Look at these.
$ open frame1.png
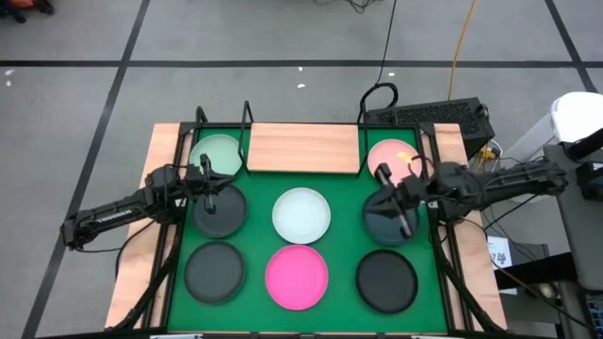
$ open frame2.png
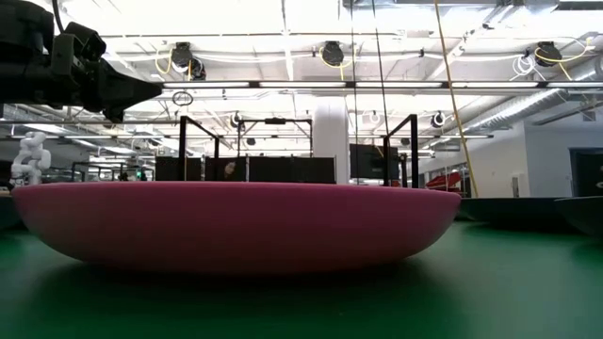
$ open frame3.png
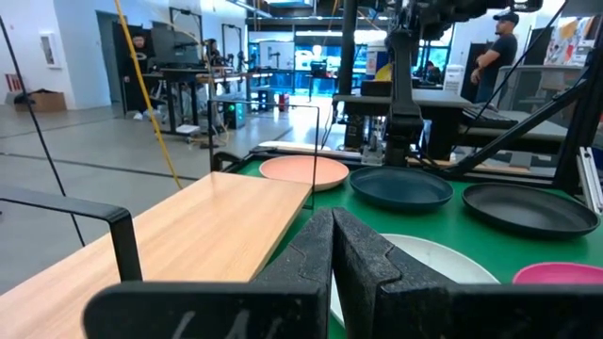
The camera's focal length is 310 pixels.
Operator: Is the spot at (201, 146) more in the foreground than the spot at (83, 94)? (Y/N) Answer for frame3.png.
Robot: Y
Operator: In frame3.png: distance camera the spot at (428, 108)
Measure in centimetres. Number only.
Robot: 101.8
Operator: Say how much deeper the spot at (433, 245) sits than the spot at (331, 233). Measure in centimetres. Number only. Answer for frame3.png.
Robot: 32.8
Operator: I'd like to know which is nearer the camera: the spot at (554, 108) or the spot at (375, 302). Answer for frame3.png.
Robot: spot at (375, 302)
